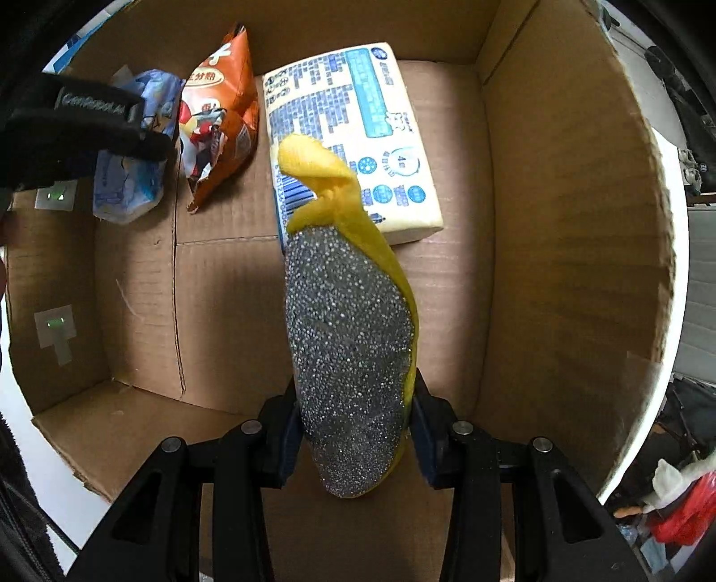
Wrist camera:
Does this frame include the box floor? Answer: Yes.
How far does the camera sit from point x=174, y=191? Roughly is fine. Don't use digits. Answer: Fifteen centimetres.
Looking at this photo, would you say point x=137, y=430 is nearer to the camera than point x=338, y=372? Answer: No.
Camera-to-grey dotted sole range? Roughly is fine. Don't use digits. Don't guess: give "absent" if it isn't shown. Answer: Eight centimetres.
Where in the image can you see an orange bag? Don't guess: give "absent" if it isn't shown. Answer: x=219, y=120
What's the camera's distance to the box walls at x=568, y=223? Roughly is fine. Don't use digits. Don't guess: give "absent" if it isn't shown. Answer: Eight centimetres.
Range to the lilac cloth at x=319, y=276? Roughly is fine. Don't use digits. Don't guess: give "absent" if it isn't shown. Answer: absent
